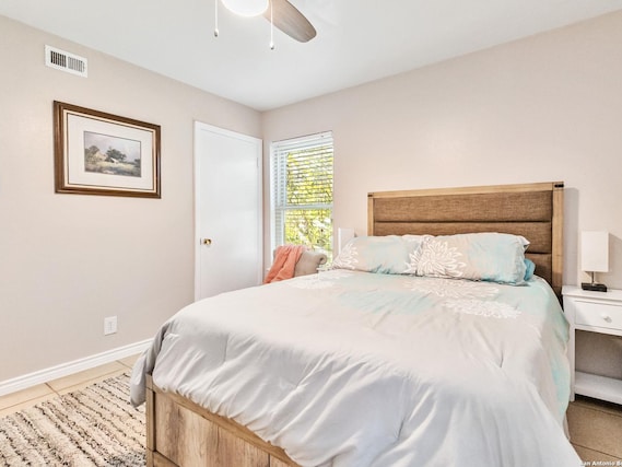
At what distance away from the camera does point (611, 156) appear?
6.95ft

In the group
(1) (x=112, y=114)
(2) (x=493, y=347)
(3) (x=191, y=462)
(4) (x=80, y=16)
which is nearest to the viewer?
(2) (x=493, y=347)

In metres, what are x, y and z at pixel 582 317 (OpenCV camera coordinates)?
(1.65, 0.51, 1.97)

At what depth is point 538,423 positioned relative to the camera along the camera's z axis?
2.40 feet

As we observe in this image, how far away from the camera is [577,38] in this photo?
2219mm

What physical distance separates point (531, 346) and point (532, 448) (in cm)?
38

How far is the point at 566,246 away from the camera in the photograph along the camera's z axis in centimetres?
228

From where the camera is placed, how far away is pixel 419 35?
2.39 m

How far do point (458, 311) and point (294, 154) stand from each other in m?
2.95

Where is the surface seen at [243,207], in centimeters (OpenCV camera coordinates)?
(-77, -30, 387)

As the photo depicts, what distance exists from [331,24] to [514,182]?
68.9 inches

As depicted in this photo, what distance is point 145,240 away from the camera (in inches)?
118

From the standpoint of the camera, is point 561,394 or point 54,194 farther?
point 54,194

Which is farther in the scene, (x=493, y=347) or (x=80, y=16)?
(x=80, y=16)

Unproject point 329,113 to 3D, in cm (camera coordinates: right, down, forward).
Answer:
(20, -126, 349)

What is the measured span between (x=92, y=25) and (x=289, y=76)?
58.5 inches

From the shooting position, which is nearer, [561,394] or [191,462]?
[561,394]

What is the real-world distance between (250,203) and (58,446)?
107 inches

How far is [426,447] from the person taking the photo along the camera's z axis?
791 mm

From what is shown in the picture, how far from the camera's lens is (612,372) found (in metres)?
2.15

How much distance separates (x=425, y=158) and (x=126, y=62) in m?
2.65

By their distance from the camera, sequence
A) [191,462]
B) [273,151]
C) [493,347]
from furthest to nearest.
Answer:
[273,151] > [191,462] > [493,347]

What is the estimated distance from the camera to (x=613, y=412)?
1.89 meters
